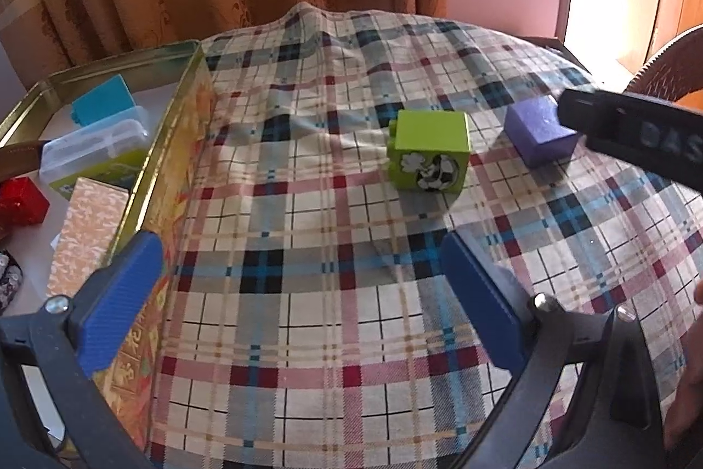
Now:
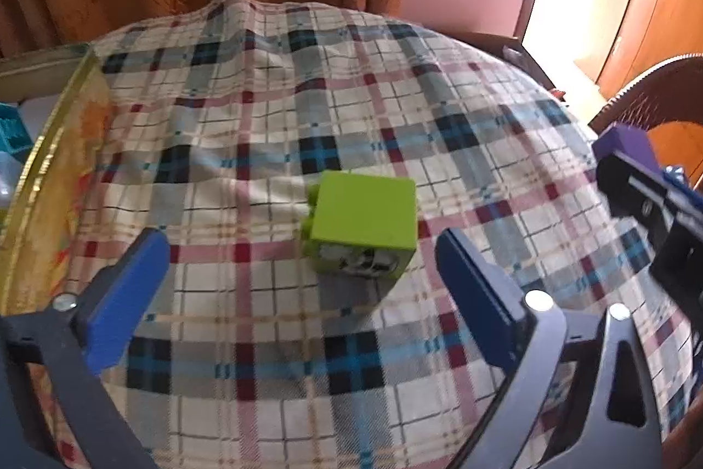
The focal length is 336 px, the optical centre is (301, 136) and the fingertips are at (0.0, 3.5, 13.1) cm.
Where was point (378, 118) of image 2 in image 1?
[434, 89]
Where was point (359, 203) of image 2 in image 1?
[427, 127]
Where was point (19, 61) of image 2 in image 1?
[119, 60]
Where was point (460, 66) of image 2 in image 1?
[496, 48]
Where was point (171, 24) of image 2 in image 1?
[254, 33]
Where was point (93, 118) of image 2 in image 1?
[203, 98]
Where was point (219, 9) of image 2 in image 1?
[294, 18]
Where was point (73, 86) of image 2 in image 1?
[191, 68]
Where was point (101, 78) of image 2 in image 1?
[206, 69]
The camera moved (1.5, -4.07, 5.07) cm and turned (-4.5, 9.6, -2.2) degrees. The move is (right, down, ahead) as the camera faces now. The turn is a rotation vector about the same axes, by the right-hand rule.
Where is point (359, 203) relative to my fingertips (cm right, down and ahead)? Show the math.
Same point in image 1: (427, 127)
Lens distortion: small
Without the rotation = (427, 127) rotated by (4.5, -9.6, 2.2) degrees = (367, 105)
Disparity in y = 105 - 203 = -98 px
Pixels from centre = 105 - 136 = -31 px
Depth = (focal length × move down - pixels from centre × move ahead) / disparity = (336 × (-4.07) - (-31) × 5.07) / (-98) = (-1367.52 - (-157.17)) / (-98) = -1210.35 / (-98) = 12.4 cm
Right of the camera = (x - centre x) × depth / focal length = (359 - 301) × 12.4 / 336 = 2.1 cm
Down from the camera = (y - centre y) × depth / focal length = (203 - 136) × 12.4 / 336 = 2.5 cm
Offset = (right, down, depth) - fingertips = (2.1, 2.5, 12.4) - (0.0, 3.5, 13.1) = (2.1, -1.0, -0.7) cm
Would closing now pinch that exact spot? maybe
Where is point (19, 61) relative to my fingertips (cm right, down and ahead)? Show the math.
Same point in image 1: (119, 60)
Lens distortion: too large to triangulate
Depth ≈ 18.6 cm
Right of the camera ≈ -21.7 cm
Down from the camera ≈ -5.8 cm
Offset = (right, down, depth) - fingertips = (-21.7, -5.8, 18.6) - (0.0, 3.5, 13.1) = (-21.7, -9.3, 5.5) cm
Would closing now pinch that exact spot? no
